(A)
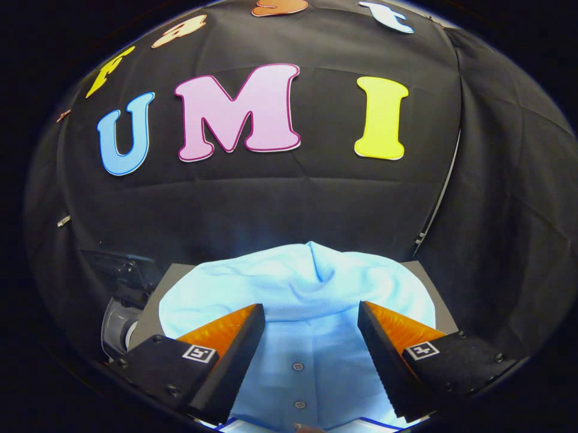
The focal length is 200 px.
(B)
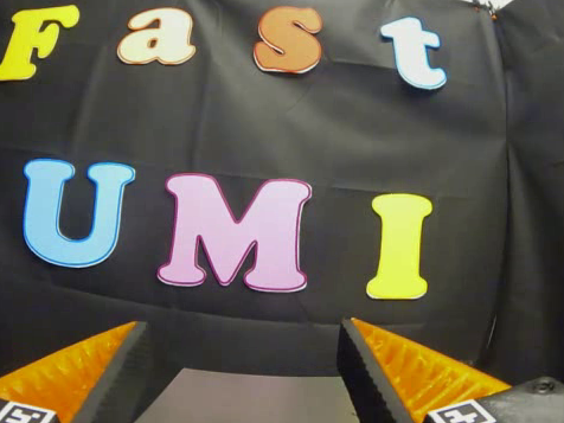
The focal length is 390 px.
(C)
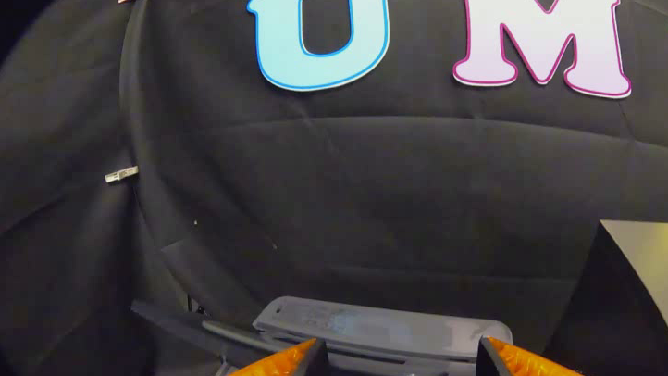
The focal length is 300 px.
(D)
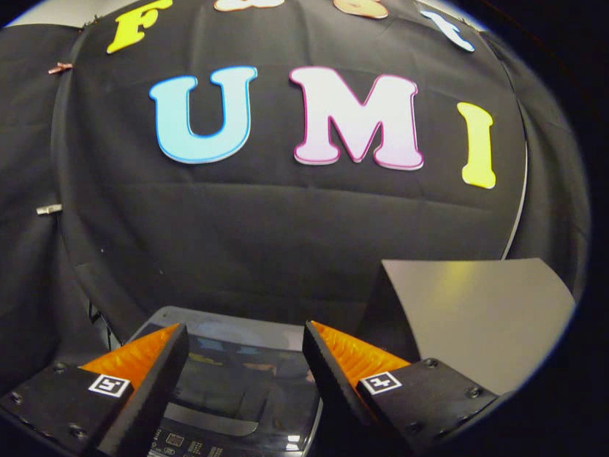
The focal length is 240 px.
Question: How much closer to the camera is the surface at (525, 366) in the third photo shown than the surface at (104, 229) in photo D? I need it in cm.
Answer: 57

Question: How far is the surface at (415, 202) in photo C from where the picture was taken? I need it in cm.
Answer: 60

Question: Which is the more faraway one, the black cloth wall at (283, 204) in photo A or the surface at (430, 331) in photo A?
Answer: black cloth wall at (283, 204) in photo A

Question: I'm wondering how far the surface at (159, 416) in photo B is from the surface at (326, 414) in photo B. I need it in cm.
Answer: 20

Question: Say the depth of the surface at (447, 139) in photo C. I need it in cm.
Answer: 53

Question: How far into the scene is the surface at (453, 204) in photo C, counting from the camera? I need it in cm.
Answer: 57

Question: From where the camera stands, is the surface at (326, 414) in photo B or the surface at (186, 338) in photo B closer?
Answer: surface at (326, 414) in photo B

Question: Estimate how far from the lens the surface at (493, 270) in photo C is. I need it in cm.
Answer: 58

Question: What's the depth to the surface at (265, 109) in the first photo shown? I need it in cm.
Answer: 45

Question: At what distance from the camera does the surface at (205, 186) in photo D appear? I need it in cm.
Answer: 61

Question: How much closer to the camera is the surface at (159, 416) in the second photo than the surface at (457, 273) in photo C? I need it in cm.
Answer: 23

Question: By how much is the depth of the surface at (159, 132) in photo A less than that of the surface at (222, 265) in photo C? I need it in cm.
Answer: 44

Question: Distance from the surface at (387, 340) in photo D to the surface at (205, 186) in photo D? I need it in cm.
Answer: 60

